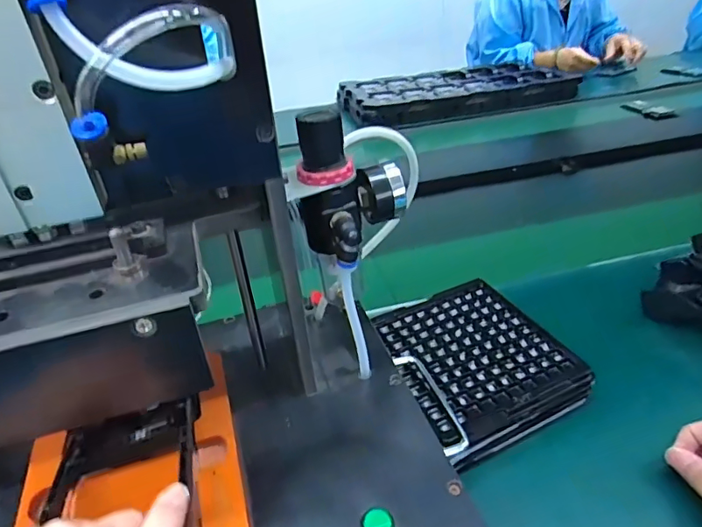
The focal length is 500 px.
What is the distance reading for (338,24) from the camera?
2.63 m

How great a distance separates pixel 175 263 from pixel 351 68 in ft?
9.07

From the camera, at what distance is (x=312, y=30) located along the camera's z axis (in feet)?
8.78

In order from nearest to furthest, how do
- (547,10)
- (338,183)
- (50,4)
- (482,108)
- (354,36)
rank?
(50,4)
(338,183)
(482,108)
(547,10)
(354,36)

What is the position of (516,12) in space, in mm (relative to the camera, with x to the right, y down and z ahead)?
(502, -760, 1504)

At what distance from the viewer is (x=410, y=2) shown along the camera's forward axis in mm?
2453

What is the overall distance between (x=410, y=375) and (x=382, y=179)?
0.20 meters

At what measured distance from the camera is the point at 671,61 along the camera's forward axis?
5.516 feet

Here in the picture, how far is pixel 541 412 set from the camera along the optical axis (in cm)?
41.9

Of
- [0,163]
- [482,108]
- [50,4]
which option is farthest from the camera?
[482,108]

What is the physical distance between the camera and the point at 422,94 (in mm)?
1259

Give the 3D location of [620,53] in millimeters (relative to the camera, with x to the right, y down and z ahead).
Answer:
(790, -616, 1458)

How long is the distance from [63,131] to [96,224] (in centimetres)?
5.0

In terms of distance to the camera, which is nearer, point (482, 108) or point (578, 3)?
point (482, 108)

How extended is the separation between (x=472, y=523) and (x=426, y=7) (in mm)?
2600

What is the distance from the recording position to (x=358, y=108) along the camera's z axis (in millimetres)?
1200

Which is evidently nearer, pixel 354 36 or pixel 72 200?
pixel 72 200

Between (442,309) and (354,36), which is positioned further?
(354,36)

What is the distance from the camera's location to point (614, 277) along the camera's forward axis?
0.57 meters

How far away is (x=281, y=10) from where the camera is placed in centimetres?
258.9

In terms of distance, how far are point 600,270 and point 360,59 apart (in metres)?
2.43

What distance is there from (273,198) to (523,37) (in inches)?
60.81

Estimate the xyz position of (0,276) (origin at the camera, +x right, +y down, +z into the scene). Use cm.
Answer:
(-15.3, 0.6, 21.6)
